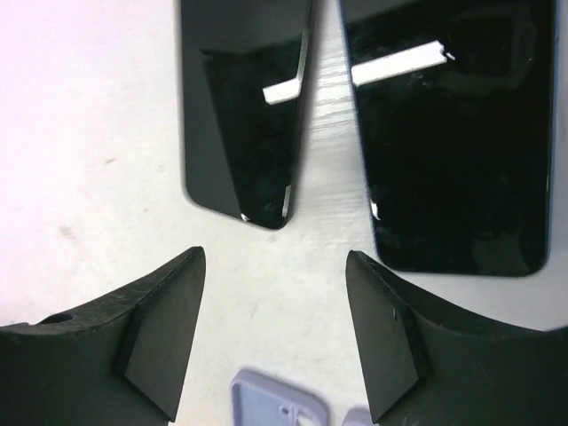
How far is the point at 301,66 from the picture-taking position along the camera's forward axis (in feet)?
0.509

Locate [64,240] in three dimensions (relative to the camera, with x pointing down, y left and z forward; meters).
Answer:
(0.025, 0.188, 0.299)

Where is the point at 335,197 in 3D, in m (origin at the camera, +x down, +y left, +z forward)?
(-0.007, -0.027, 0.176)

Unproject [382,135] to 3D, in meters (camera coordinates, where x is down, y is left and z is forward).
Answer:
(-0.033, -0.043, 0.151)

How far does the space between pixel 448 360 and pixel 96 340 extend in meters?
0.062

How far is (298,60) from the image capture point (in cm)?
15.4

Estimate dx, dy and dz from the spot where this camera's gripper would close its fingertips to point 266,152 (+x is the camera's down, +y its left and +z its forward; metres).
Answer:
(-0.049, 0.005, 0.029)

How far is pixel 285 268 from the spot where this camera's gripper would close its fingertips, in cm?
5.9

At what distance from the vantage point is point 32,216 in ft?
1.007

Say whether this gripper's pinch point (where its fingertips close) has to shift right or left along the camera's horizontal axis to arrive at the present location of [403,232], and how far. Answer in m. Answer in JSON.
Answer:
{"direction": "right", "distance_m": 0.060}

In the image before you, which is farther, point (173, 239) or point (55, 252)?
point (55, 252)

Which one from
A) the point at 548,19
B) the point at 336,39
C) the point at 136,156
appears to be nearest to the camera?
the point at 548,19

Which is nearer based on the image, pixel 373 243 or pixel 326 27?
pixel 326 27

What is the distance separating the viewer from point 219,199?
203 millimetres

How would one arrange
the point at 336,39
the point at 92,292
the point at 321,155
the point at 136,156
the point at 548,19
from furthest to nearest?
the point at 92,292 → the point at 136,156 → the point at 321,155 → the point at 336,39 → the point at 548,19

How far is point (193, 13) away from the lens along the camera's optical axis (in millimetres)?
166

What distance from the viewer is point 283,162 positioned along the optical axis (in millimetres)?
176

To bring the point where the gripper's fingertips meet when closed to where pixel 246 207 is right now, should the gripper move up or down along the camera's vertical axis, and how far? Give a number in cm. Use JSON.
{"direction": "up", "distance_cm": 2.1}

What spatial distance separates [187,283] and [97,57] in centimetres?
16.6

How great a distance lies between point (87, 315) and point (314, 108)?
12.7 cm

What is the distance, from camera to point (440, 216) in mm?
153

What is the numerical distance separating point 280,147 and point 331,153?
2.6 cm

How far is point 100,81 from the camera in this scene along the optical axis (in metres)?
0.214

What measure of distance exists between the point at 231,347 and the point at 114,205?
0.438 ft

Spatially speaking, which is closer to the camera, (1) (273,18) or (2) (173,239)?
(1) (273,18)

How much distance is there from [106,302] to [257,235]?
0.408 ft

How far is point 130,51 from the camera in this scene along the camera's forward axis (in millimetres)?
196
